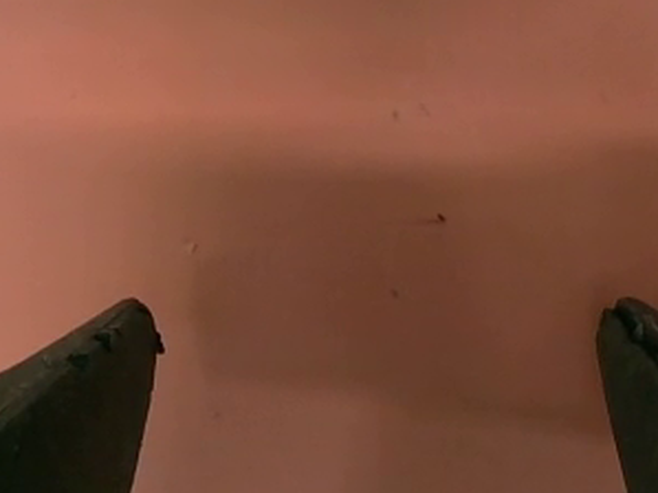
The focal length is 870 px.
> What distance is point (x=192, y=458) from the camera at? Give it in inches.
About 7.3 inches.
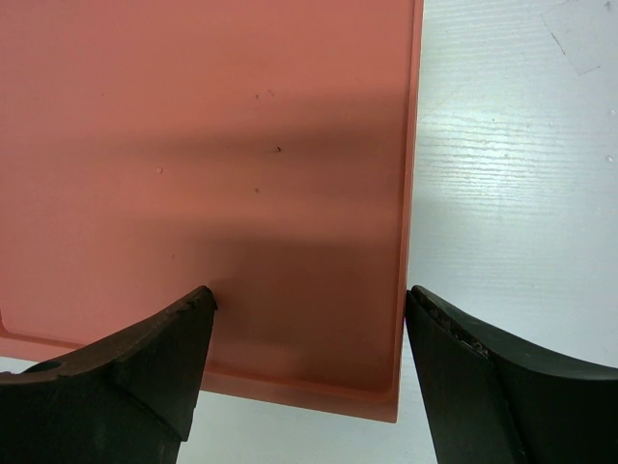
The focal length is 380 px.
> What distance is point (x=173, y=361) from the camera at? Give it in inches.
About 4.0 inches.
